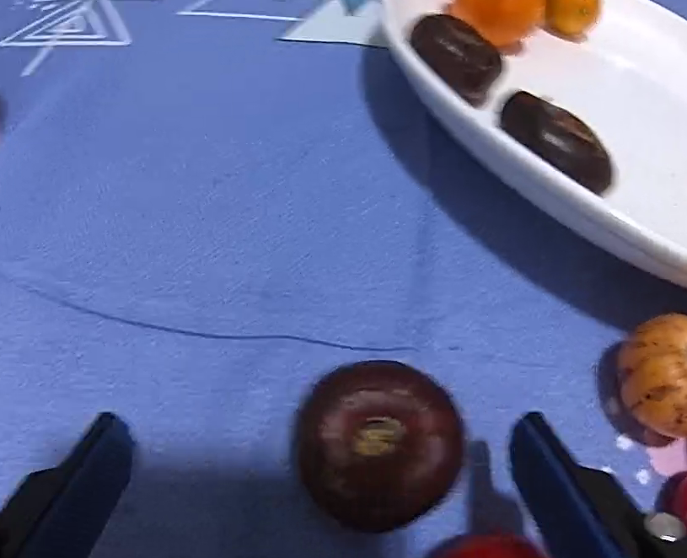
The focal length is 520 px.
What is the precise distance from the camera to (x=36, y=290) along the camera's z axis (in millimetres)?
145

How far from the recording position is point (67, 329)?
0.457ft

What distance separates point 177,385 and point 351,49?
17.7 centimetres

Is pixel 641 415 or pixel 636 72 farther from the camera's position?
pixel 636 72

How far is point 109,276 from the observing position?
0.151 m

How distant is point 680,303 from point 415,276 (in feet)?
0.360

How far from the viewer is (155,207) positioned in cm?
16.8

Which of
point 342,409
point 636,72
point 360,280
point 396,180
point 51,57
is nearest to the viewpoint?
point 342,409

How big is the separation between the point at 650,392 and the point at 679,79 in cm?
23.5

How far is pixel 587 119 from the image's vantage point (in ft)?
0.701

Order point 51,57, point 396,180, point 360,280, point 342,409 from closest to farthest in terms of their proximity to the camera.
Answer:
1. point 342,409
2. point 360,280
3. point 396,180
4. point 51,57

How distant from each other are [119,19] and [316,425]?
0.243 metres

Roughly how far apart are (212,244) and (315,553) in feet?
0.323

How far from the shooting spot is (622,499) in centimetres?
7.7

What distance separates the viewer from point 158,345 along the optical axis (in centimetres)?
14.1

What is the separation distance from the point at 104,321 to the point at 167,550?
0.228 feet

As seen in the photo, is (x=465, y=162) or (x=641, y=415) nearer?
(x=641, y=415)

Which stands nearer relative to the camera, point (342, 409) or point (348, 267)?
point (342, 409)

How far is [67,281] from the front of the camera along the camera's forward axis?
0.148 m

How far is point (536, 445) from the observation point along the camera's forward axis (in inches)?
3.88

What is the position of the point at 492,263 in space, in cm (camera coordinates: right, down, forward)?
(5.0, -0.5, 16.9)

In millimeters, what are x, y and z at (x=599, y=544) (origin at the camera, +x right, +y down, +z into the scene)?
(42, 43, 69)

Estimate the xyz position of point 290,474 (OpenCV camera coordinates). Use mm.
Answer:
(-13, 50, 126)
